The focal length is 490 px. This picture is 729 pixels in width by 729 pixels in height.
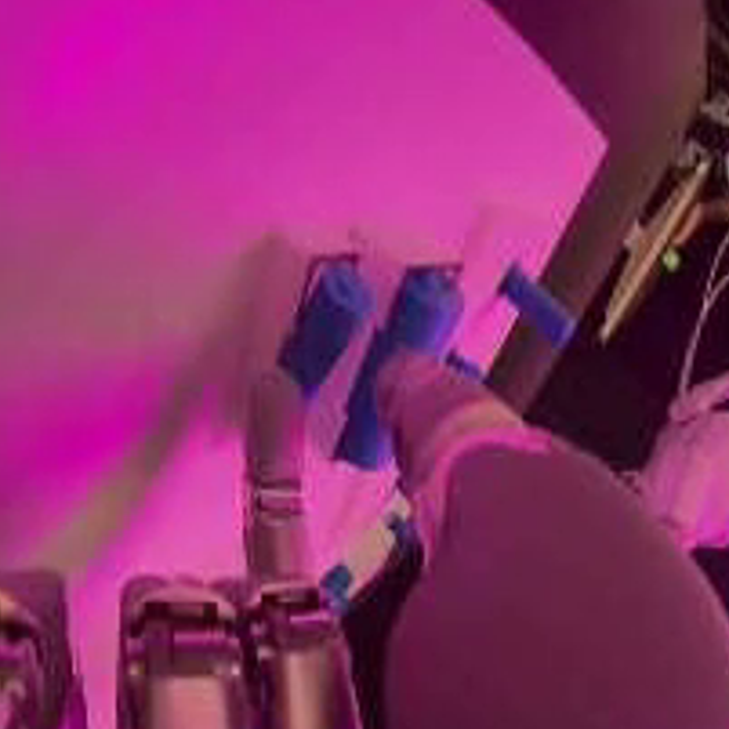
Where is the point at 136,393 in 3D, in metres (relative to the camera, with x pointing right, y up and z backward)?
(-0.055, -0.004, -0.111)

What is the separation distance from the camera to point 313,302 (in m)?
0.125

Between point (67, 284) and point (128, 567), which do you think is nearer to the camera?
point (67, 284)

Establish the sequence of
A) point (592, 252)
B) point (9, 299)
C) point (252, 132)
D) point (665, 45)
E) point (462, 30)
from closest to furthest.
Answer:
point (9, 299) → point (252, 132) → point (462, 30) → point (665, 45) → point (592, 252)

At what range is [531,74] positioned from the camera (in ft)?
0.598

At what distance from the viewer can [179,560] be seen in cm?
16.0

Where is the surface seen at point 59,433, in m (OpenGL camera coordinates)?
(-0.068, -0.009, -0.097)

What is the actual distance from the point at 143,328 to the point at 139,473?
0.038m

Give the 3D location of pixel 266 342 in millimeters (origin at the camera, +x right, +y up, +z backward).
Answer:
(-27, 5, -136)

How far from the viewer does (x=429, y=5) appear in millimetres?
123

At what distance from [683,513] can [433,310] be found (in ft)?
1.033

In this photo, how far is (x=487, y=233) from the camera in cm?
22.7

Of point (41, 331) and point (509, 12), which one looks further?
point (509, 12)

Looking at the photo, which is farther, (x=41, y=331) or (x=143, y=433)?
(x=143, y=433)

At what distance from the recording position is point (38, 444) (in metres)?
0.093

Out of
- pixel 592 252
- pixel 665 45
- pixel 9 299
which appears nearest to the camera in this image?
pixel 9 299

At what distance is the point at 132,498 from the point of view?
0.126 metres

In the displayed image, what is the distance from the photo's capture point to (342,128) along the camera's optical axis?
0.124 metres

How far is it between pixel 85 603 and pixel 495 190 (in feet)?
0.668

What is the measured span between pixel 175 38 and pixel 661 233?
178.6 cm

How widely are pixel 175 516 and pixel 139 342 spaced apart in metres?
0.060

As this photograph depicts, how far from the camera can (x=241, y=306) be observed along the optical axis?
0.128 m

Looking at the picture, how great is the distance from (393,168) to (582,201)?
0.249m
